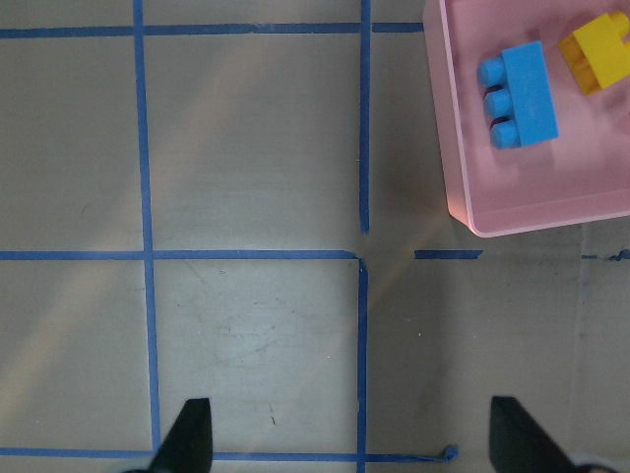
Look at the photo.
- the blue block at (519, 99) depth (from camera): 44.7 centimeters
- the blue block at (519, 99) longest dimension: 9.4 centimeters
